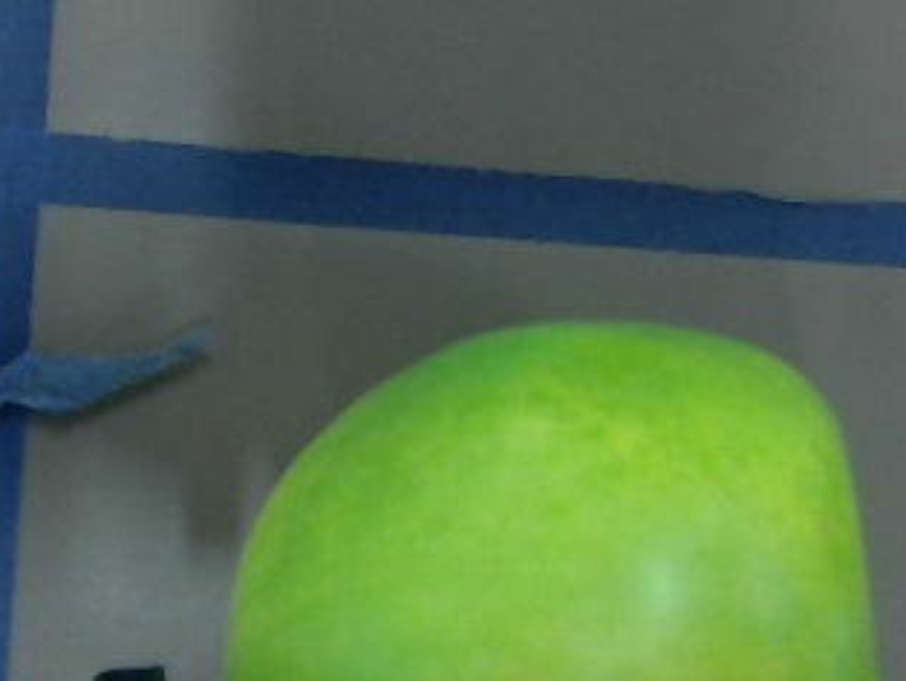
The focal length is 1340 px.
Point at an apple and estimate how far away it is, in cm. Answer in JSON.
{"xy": [564, 627], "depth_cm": 12.2}
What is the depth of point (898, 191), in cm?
19.8
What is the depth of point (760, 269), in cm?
19.7
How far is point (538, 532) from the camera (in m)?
0.12
